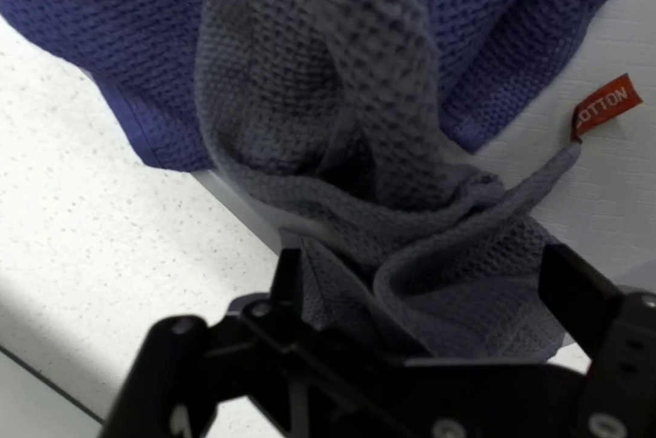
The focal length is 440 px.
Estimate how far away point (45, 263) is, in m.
0.316
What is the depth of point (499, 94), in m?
0.196
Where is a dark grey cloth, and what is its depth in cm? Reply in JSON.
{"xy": [395, 134], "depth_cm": 13.2}
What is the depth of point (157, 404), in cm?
8.1
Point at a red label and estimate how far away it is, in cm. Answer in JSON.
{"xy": [607, 104], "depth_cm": 18.3}
